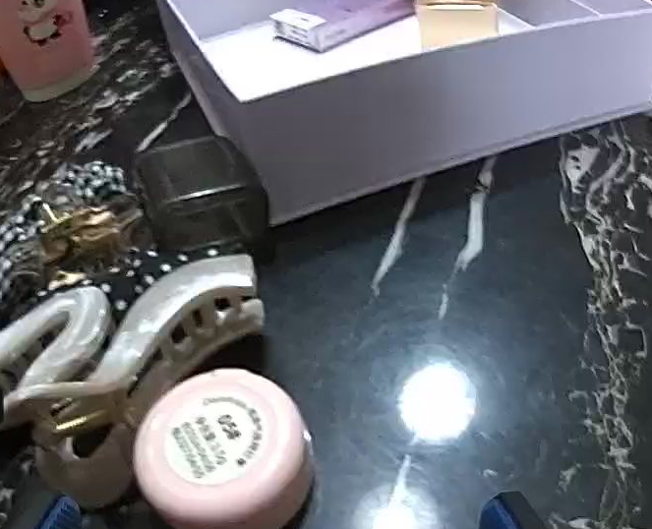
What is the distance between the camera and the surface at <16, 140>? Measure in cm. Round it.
35cm
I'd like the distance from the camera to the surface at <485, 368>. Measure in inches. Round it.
7in
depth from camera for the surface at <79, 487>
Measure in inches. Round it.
6in
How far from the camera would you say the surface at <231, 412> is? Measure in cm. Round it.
16cm
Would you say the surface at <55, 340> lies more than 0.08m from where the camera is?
yes
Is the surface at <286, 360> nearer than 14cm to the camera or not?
no
